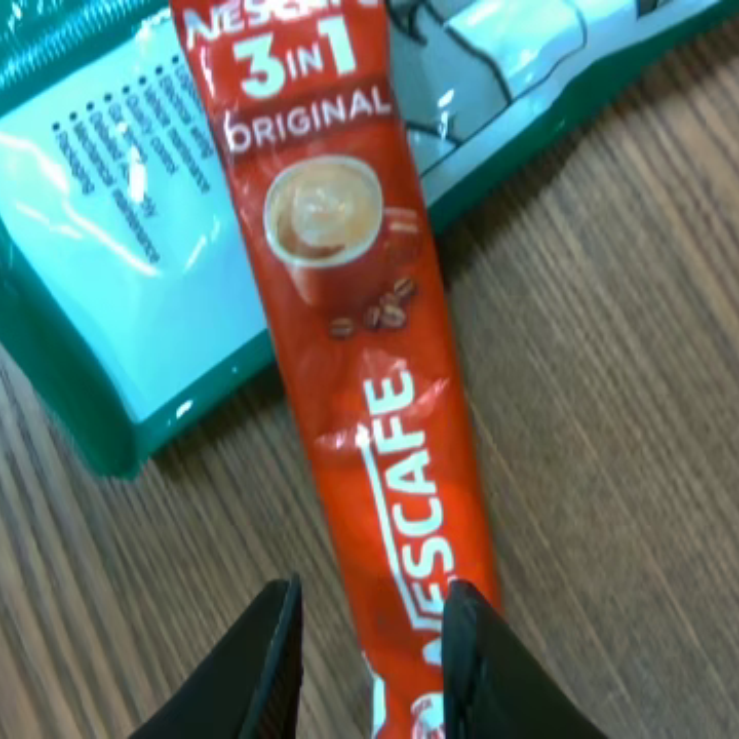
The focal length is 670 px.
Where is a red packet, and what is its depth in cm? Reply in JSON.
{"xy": [284, 54], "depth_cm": 9.7}
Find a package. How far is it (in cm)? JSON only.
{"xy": [11, 111], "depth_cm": 11.9}
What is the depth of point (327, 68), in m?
0.097
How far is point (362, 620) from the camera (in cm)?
10.8
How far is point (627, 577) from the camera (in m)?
0.116
